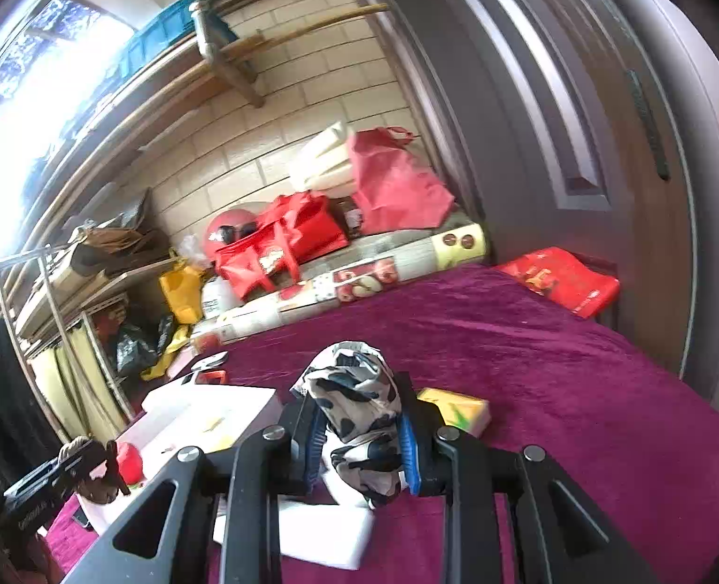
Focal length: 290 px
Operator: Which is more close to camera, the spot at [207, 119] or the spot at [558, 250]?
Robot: The spot at [558, 250]
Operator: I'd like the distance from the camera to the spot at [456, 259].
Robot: 27.4in
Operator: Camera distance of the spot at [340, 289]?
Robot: 28.7in
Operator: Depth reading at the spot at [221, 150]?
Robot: 42.1in
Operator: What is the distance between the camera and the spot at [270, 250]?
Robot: 32.4in
